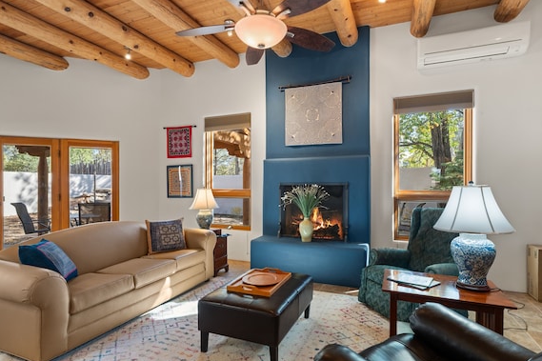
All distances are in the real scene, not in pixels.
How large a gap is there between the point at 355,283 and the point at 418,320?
2.12 metres

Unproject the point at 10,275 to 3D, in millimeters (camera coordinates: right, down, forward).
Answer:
(-1803, 659, 2087)

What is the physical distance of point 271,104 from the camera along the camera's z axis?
4.71 metres

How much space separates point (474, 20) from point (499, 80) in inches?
31.6

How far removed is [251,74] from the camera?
4905mm

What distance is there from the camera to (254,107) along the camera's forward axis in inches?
193

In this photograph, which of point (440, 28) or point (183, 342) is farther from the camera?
point (440, 28)

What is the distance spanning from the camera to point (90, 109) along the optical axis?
5.19 m

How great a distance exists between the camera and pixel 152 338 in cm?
245

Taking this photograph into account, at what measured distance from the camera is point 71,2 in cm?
321

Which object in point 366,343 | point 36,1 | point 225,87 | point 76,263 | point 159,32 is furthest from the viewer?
point 225,87

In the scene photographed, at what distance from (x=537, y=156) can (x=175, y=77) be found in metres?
5.48

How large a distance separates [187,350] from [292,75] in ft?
12.5

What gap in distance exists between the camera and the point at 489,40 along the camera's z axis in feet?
11.2

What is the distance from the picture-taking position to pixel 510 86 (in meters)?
3.54

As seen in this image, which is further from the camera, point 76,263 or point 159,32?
point 159,32

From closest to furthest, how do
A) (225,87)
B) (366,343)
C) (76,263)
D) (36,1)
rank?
(366,343) → (76,263) → (36,1) → (225,87)

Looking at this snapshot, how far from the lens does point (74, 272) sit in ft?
8.48

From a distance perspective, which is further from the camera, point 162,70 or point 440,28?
point 162,70

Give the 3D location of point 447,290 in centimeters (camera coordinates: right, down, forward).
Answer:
(122, 76, 206)

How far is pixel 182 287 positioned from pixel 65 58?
14.1 ft

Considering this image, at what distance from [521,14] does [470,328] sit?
3.87m

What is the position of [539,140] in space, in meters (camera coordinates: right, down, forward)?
(3.08, -0.46, 3.44)
